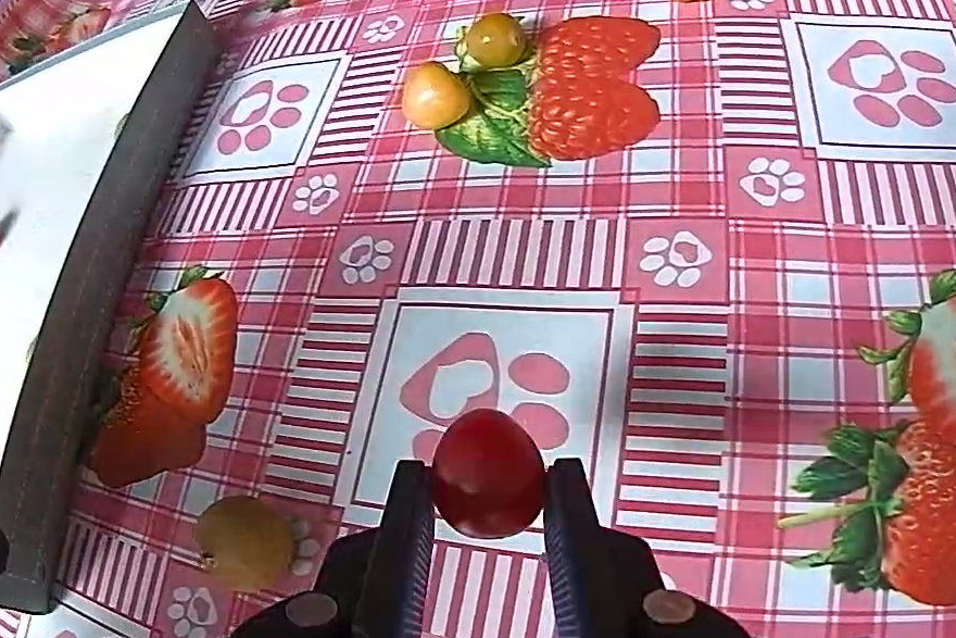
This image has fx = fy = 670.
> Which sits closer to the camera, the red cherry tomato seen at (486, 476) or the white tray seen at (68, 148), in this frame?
red cherry tomato
